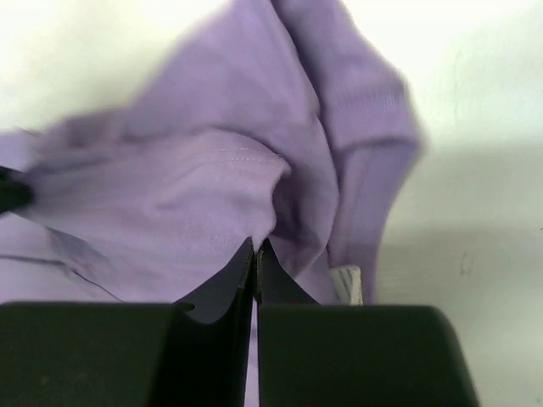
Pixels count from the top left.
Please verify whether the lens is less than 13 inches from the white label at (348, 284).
Yes.
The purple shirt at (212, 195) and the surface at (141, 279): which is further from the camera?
The surface at (141, 279).
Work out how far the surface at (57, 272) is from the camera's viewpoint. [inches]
10.8 inches.
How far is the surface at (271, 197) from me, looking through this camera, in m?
0.165 meters.
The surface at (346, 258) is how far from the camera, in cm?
16.5 centimeters.
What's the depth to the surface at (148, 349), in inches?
1.2 inches.
